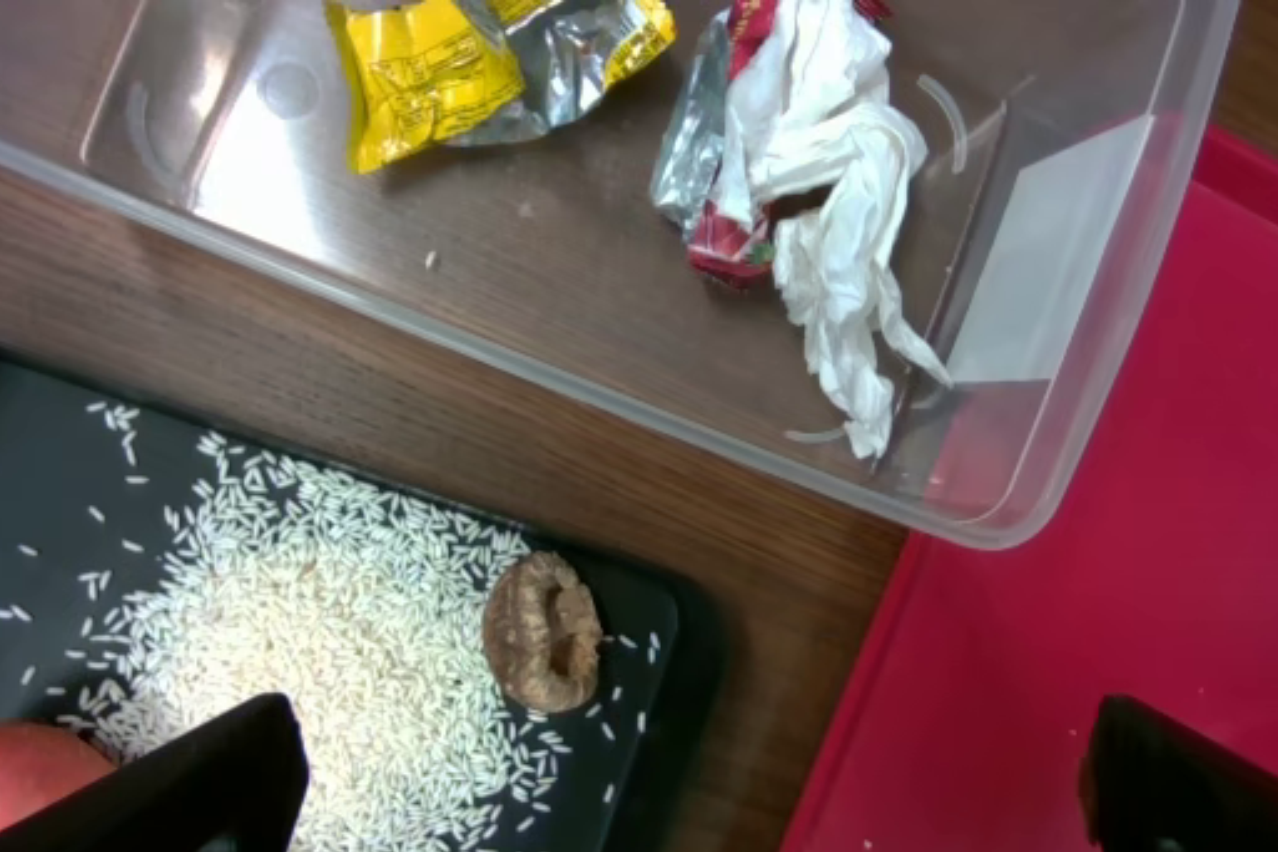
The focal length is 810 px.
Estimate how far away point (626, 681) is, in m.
0.285
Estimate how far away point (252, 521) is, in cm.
26.4
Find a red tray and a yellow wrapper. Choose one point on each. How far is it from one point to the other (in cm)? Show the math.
Red tray: pixel (1251, 584), depth ≈ 32.2 cm
Yellow wrapper: pixel (432, 75), depth ≈ 25.1 cm
Gap across the image ≈ 35.0 cm
Depth gap = 32.2 − 25.1 = 7.1 cm
Distance = √(gap across the image² + depth gap²) = √(35.0² + 7.1²) = 35.7 cm
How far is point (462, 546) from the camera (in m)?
0.274
